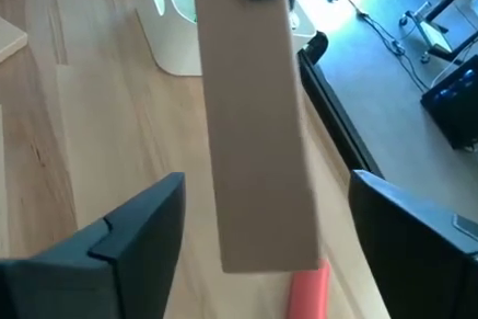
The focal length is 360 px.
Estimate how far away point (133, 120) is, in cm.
34.7
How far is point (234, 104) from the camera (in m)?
0.108
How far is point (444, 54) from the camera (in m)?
3.147
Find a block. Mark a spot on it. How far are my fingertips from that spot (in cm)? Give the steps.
Where the fingertips would meet: pixel (273, 185), depth: about 10.9 cm
Block: pixel (253, 114), depth: about 10.7 cm
Ahead = object depth - fingertip depth = 10.7 - 10.9 = -0.2 cm
Right of the fingertips: about -0.6 cm
Down from the fingertips: about -2.1 cm
Total distance = sqrt(ahead^2 + right^2 + down^2) = sqrt((-0.2)^2 + (-0.6)^2 + (-2.1)^2) = 2.2 cm
